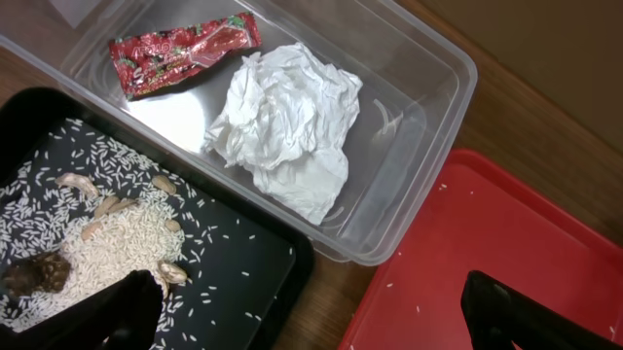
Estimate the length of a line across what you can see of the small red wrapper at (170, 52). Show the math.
Real size ~ 13.4 cm
Endpoints: (117, 71), (255, 24)
Size in the image = sqrt((255 - 117)**2 + (71 - 24)**2) = 146 px
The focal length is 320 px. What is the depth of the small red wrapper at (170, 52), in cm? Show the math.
Depth = focal length * real size / size in the image = 320 * 13.4 / 146 = 29.4 cm
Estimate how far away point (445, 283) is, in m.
0.32
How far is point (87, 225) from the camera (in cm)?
26.6
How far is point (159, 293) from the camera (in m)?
0.10
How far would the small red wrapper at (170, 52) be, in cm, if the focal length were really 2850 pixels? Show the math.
Depth = focal length * real size / size in the image = 2850 * 13.4 / 146 = 261.6 cm
